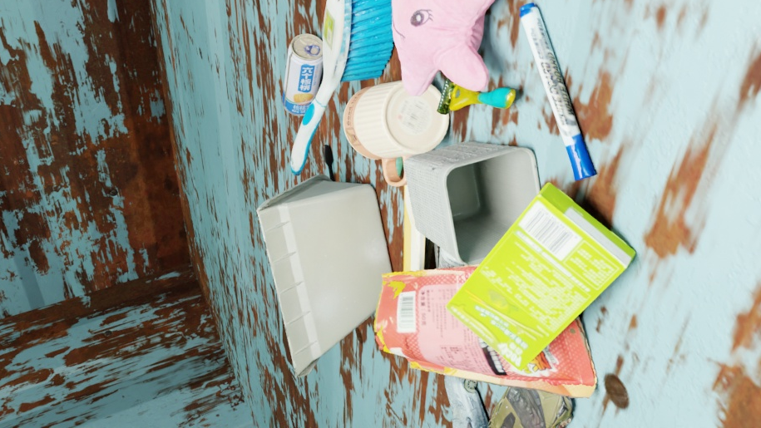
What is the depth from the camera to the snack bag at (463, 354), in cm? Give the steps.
Opposite edges: (374, 318), (591, 358)
True size across the line of sight ≈ 20.7 cm
Size in the image = √((591 - 374)² + (358 - 318)²) = 221 px
Focal length ≈ 760 px
Depth = focal length × true size / size in the image = 760 × 20.7 / 221 = 71.2 cm
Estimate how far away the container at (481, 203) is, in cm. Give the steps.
Opposite edges: (406, 188), (540, 188)
True size across the line of sight ≈ 12.4 cm
Size in the image = 540 - 406 = 134 px
Depth = focal length × true size / size in the image = 760 × 12.4 / 134 = 70.3 cm
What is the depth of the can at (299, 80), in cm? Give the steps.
Opposite edges: (308, 33), (298, 115)
True size across the line of sight ≈ 12.3 cm
Size in the image = √((308 - 298)² + (115 - 33)²) = 83 px
Depth = focal length × true size / size in the image = 760 × 12.3 / 83 = 112.6 cm
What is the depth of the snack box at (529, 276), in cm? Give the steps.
Opposite edges: (594, 217), (488, 345)
True size across the line of sight ≈ 13.5 cm
Size in the image = √((594 - 488)² + (345 - 217)²) = 166 px
Depth = focal length × true size / size in the image = 760 × 13.5 / 166 = 61.8 cm
